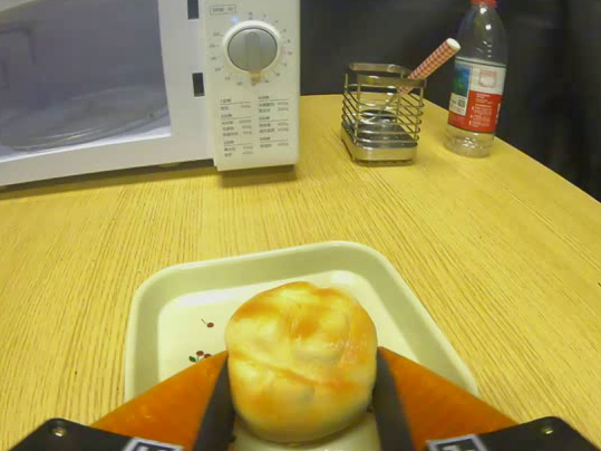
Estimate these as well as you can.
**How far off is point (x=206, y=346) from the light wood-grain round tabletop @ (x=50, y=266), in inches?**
6.1

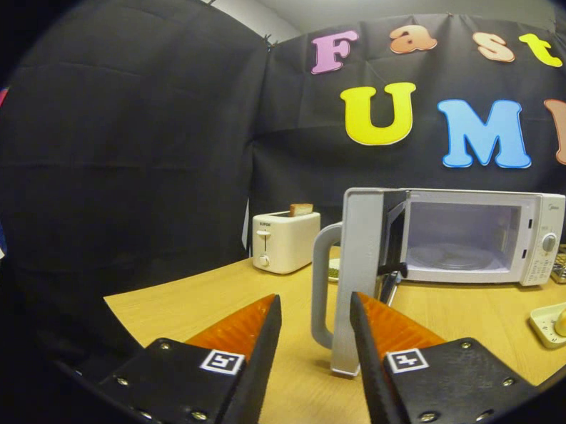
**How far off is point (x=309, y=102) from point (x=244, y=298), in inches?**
36.7

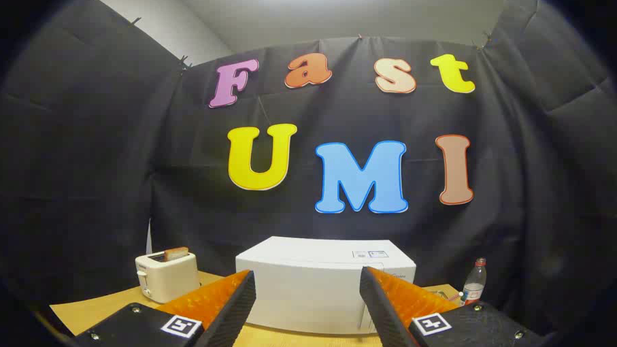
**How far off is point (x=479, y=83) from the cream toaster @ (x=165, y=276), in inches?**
60.0

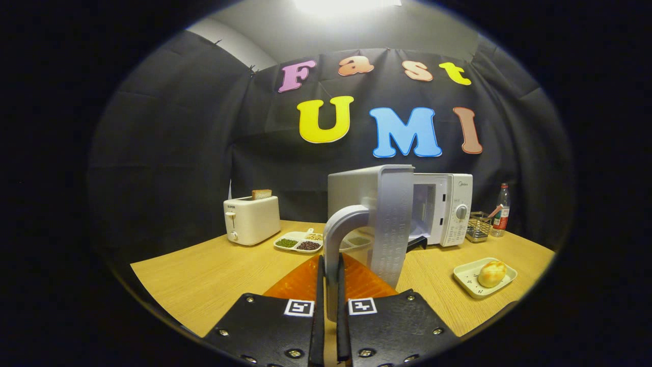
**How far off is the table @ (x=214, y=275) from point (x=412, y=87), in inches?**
47.7

